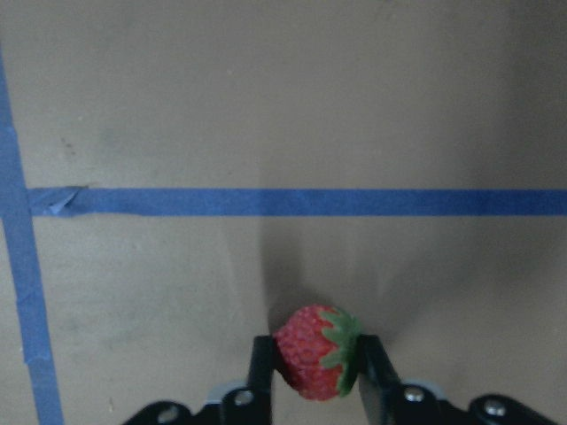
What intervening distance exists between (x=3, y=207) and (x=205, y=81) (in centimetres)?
8.1

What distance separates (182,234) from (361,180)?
0.066 metres

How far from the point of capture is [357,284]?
0.156 meters

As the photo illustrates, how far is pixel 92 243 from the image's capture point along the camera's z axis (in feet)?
0.476

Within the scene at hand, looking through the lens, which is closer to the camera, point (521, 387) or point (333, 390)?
point (333, 390)

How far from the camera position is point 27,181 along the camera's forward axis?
0.138m

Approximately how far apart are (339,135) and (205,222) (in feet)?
0.182

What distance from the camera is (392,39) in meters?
0.131

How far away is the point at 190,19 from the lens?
0.414 feet

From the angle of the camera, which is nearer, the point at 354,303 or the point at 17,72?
the point at 17,72

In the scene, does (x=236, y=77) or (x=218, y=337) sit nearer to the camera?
(x=236, y=77)

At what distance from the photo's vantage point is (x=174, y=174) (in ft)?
0.459

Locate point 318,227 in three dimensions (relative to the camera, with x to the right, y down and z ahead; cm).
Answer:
(1.2, 0.5, 14.8)

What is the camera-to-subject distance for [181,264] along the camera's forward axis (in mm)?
150

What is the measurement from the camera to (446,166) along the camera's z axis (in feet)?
0.475

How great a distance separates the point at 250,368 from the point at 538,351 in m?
0.122

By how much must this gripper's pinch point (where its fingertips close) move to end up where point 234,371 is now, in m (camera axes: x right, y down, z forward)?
(-0.032, 0.005, 0.004)

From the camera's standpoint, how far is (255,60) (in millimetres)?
131

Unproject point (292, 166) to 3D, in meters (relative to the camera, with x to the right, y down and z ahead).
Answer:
(0.003, -0.016, 0.142)

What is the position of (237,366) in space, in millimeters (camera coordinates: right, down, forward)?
(-19, 61, 164)

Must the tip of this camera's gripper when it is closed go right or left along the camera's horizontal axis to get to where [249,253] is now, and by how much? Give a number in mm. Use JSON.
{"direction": "left", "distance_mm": 25}

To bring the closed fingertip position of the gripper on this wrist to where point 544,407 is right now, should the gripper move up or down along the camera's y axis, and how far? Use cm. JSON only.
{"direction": "down", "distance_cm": 2.7}

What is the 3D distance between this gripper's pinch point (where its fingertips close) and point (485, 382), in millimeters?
75

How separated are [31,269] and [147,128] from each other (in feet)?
0.220

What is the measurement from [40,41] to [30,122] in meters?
0.025
